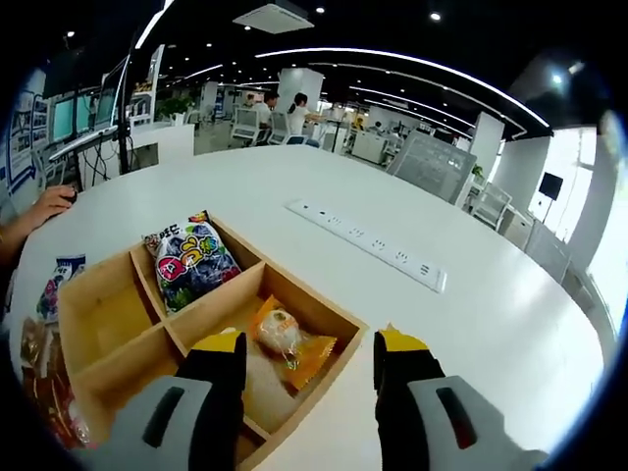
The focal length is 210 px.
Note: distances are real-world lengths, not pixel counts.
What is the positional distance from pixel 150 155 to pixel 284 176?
1749 millimetres

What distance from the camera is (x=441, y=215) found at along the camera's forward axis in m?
0.52

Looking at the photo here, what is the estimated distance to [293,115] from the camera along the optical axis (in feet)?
8.59

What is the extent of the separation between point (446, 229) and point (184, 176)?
66.3 centimetres

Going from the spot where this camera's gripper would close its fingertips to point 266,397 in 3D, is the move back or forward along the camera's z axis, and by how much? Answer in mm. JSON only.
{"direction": "back", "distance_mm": 18}

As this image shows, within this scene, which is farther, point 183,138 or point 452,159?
point 183,138

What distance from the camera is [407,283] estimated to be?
25.2 cm

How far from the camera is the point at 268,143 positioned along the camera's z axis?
9.668 ft

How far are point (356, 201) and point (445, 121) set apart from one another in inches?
248.76

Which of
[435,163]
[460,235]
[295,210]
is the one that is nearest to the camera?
[295,210]

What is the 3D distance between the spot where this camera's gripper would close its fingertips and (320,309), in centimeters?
2.2

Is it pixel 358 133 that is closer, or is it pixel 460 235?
pixel 460 235

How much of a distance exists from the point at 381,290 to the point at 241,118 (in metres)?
3.46

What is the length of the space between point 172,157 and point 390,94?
5.60 meters

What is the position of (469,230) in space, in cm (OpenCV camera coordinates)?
(48.2, -2.9, 49.0)

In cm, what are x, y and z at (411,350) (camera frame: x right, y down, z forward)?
(4.8, 5.2, 7.8)

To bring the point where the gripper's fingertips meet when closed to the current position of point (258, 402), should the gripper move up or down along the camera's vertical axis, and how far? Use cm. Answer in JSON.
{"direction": "down", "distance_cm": 5.6}

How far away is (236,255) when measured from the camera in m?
0.19

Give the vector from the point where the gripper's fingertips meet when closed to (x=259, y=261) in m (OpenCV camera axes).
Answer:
(-0.055, -0.036, 0.048)

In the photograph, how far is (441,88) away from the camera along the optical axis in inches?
123.16

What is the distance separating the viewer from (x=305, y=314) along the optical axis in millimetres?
160

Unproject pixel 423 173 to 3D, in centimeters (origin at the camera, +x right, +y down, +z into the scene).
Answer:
(60.9, -35.8, 95.4)

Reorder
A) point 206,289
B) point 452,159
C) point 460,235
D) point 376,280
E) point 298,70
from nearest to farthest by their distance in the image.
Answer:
point 206,289 < point 376,280 < point 460,235 < point 452,159 < point 298,70

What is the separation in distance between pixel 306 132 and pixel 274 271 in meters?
3.33

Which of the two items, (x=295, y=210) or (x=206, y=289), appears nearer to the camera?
(x=206, y=289)

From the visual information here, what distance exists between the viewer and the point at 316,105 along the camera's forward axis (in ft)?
15.21

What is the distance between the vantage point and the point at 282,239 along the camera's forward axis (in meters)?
0.28
